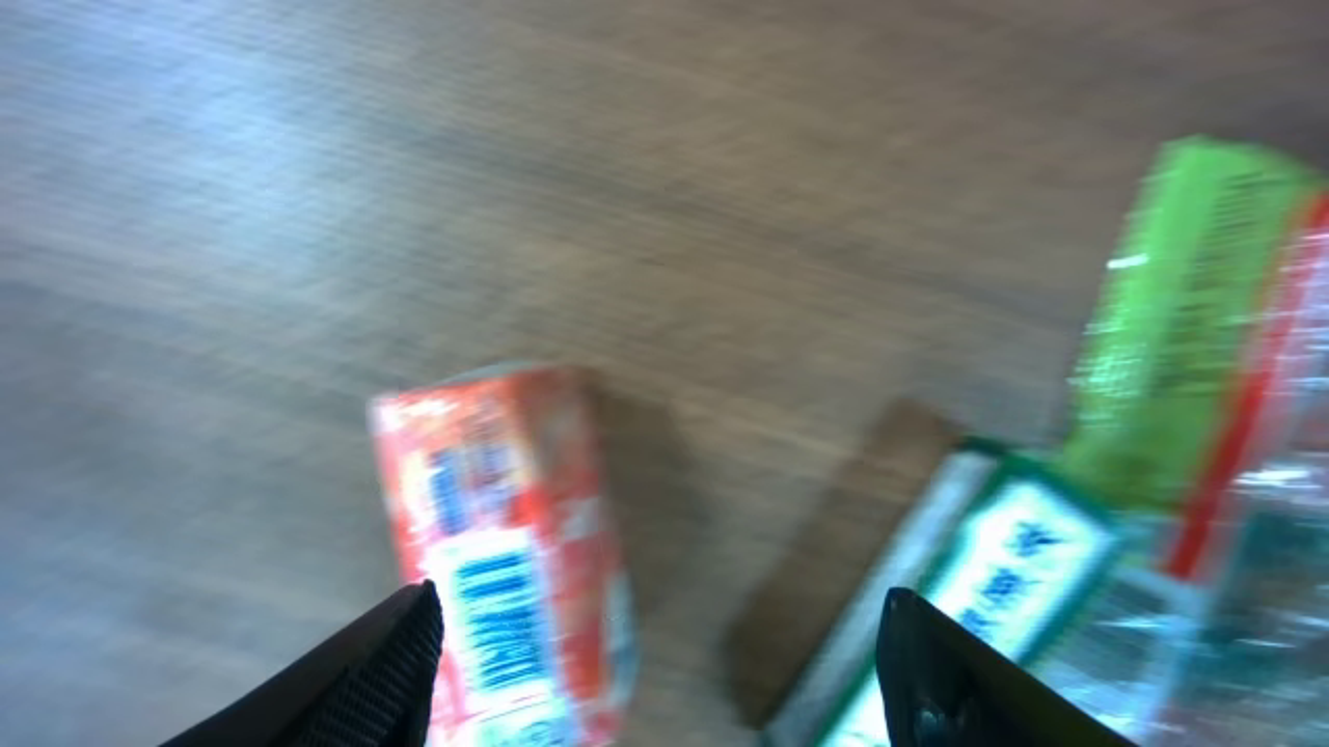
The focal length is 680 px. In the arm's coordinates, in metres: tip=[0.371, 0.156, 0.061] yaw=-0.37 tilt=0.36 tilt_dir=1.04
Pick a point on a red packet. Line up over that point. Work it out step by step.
Red packet: pixel (501, 519)
Spot straight below the gripper: (641, 491)
Error right in the picture ≈ -0.025 m
Error up in the picture ≈ 0.009 m (as if seen from straight overhead; perspective puts the point's pixel below the landing spot)
Picture right, in the arm's axes = (cos(yaw), sin(yaw)) = (cos(-0.37), sin(-0.37)) = (0.932, -0.362)
Picture up, in the arm's axes = (-sin(yaw), cos(yaw)) = (0.362, 0.932)
Move = error right * picture right + error up * picture up = -0.025 * (0.932, -0.362) + 0.009 * (0.362, 0.932) = (-0.020, 0.017) m
Goal = tip + move = (0.371, 0.156) + (-0.020, 0.017) = (0.351, 0.173) m
Distance to move = sqrt((-0.020)^2 + 0.017^2) = 0.026 m
Lined up before moving (within 0.02 m)? 0.026 >= 0.02, so no
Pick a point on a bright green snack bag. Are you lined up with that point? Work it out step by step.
Bright green snack bag: pixel (1226, 200)
Spot straight below the gripper: (641, 491)
Error right in the picture ≈ 0.136 m
Error up in the picture ≈ 0.071 m
Picture right, in the arm's axes = (cos(yaw), sin(yaw)) = (cos(-0.37), sin(-0.37)) = (0.932, -0.362)
Picture up, in the arm's axes = (-sin(yaw), cos(yaw)) = (0.362, 0.932)
Move = error right * picture right + error up * picture up = 0.136 * (0.932, -0.362) + 0.071 * (0.362, 0.932) = (0.152, 0.017) m
Goal = tip + move = (0.371, 0.156) + (0.152, 0.017) = (0.523, 0.173) m
Distance to move = sqrt(0.152^2 + 0.017^2) = 0.153 m
Lined up (within 0.02 m)? 0.153 >= 0.02, so no
